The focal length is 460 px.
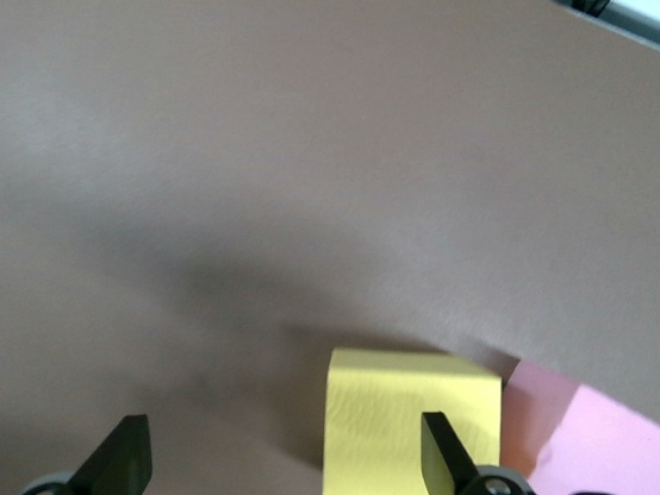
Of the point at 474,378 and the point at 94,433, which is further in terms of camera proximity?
the point at 94,433

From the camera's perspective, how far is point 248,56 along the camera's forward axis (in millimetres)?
240

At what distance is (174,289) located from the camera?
0.229m

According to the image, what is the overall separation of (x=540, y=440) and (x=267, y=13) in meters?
0.233

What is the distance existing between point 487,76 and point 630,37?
0.234ft

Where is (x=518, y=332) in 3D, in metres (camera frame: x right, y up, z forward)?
(0.089, -0.040, 0.218)

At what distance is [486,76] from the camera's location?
0.232 meters

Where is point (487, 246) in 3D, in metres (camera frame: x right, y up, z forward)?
(0.076, 0.000, 0.223)

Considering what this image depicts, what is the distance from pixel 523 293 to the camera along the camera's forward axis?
8.67 inches

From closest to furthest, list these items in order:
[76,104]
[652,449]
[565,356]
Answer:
[652,449] < [565,356] < [76,104]

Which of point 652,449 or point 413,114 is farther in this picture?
point 413,114

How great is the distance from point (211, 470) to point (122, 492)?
0.336 ft

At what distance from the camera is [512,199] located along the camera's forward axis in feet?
0.738

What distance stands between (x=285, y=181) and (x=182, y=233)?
0.192 ft

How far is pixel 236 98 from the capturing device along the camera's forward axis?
23.8 centimetres

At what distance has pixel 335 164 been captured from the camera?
231mm

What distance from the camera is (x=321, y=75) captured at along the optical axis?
0.236m
